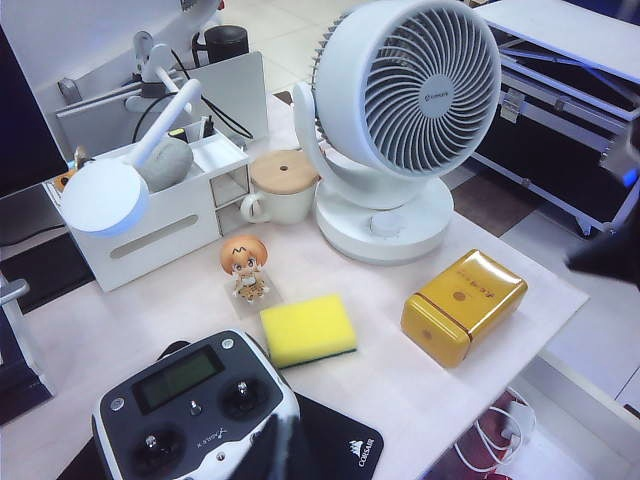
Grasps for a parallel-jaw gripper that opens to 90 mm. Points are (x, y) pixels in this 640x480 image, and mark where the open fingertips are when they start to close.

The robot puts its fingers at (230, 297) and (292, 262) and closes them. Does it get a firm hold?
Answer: No

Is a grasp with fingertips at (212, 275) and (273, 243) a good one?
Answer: Yes

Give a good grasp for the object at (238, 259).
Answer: [[210, 263], [277, 257]]

